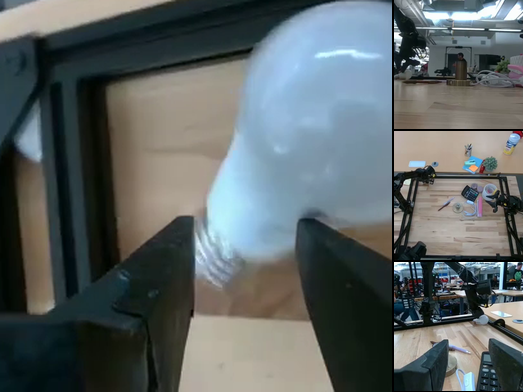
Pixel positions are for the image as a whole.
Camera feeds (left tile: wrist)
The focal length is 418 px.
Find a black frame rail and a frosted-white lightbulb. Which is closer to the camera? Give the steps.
Black frame rail: pixel (70, 161), depth: about 15.7 cm
Frosted-white lightbulb: pixel (345, 122), depth: about 9.7 cm
Compare the depths: 9.7 < 15.7
Closer to the camera: frosted-white lightbulb
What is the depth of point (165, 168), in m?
0.162
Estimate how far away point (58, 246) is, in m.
0.160
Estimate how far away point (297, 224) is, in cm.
10.4
